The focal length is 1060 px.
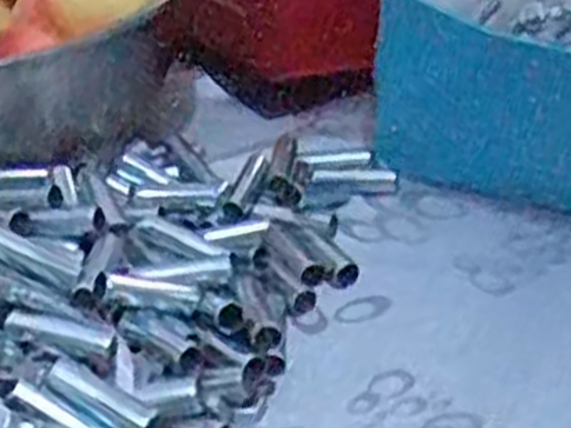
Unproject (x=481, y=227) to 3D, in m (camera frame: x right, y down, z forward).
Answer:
(0.084, 0.006, 0.457)

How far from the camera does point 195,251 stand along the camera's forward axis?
41.8cm

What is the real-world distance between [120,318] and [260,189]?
4.53 inches

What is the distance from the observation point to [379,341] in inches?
15.42

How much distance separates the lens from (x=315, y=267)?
42.4 centimetres

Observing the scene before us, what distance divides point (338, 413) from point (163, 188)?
0.153m

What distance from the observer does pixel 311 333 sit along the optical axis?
405 mm

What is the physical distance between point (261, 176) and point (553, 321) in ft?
0.492

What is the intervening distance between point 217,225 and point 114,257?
6.5 cm

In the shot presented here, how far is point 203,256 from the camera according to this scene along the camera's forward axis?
0.415 metres

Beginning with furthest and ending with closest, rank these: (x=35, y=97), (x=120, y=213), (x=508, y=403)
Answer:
(x=35, y=97), (x=120, y=213), (x=508, y=403)

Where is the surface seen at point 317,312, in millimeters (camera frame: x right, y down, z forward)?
(12, 38, 413)

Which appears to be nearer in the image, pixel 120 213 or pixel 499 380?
pixel 499 380

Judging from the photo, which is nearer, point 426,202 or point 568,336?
point 568,336

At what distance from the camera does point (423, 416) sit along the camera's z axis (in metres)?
0.355

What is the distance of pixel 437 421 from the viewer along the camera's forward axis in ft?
1.155

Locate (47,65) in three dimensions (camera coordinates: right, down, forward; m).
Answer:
(-0.108, -0.067, 0.474)

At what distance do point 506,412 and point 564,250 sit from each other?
0.351 feet

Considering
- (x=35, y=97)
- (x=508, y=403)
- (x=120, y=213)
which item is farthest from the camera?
(x=35, y=97)

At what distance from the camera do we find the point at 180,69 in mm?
616

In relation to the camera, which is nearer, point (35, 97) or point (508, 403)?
point (508, 403)

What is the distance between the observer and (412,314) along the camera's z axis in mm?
407

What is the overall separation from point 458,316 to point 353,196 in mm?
96
